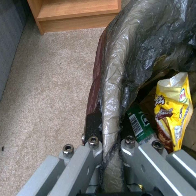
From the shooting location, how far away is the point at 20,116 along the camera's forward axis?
474mm

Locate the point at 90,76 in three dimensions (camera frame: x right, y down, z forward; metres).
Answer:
(-0.031, -0.062, 0.520)

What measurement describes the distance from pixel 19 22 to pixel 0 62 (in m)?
0.226

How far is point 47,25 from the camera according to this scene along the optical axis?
0.651 m

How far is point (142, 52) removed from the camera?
0.138 meters

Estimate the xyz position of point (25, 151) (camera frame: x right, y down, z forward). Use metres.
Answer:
(-0.231, 0.130, 0.415)

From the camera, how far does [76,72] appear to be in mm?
536

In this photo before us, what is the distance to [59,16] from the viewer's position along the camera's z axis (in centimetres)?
61.4

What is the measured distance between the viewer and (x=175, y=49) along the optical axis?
163 mm

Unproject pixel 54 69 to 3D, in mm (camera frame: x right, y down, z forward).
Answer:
(-186, -89, 556)

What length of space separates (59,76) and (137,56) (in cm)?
44.8

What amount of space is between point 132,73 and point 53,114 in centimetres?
38.6

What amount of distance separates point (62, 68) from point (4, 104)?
0.245 meters

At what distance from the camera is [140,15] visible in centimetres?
12.5

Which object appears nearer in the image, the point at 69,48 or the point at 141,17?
the point at 141,17

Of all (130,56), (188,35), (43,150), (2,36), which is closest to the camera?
(130,56)

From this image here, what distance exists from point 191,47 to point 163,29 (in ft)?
0.206

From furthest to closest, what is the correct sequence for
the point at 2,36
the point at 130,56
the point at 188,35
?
1. the point at 2,36
2. the point at 188,35
3. the point at 130,56

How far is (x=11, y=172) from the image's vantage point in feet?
1.287

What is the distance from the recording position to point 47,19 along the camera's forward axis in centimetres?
62.2

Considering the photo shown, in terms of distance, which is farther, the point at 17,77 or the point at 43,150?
the point at 17,77

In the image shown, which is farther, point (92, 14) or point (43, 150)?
point (92, 14)

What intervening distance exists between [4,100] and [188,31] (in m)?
0.597
